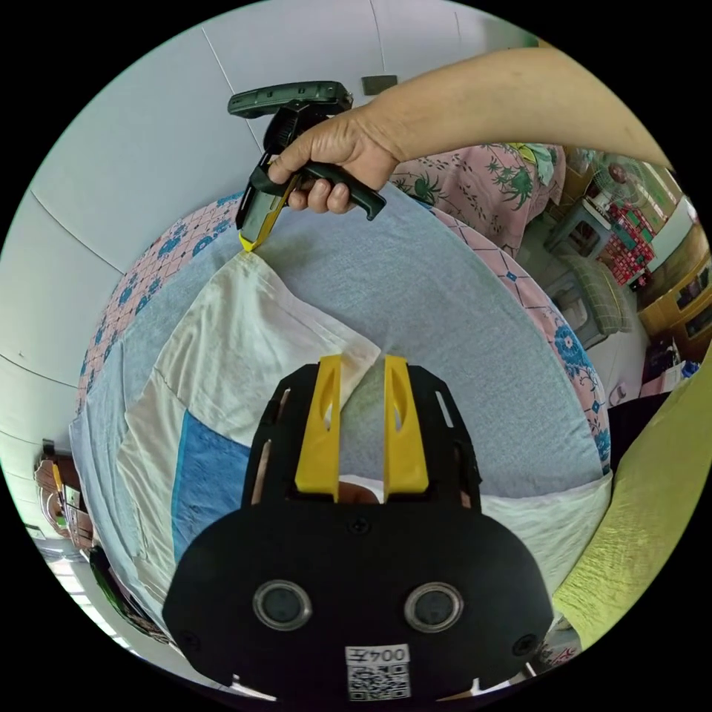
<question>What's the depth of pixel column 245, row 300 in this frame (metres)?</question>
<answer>0.278 m</answer>
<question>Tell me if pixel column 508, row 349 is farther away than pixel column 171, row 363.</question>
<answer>no</answer>
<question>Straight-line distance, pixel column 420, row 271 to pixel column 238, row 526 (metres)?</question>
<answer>0.304 m</answer>
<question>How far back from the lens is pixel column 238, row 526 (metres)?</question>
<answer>0.042 m</answer>
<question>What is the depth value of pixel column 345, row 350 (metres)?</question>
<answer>0.243 m</answer>
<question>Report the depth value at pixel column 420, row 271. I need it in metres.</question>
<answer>0.264 m</answer>
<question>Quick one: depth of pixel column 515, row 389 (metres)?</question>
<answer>0.213 m</answer>
